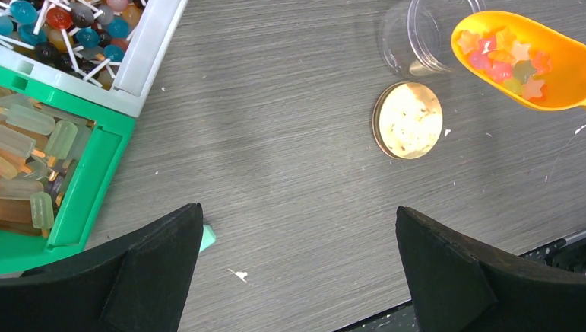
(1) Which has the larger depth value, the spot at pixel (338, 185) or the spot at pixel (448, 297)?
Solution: the spot at pixel (338, 185)
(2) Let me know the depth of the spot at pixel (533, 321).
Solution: about 5.9 cm
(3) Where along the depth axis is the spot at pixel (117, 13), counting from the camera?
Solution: about 25.6 cm
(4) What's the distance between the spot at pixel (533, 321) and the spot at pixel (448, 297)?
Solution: about 3.6 cm
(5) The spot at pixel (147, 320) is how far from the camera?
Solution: about 9.8 cm
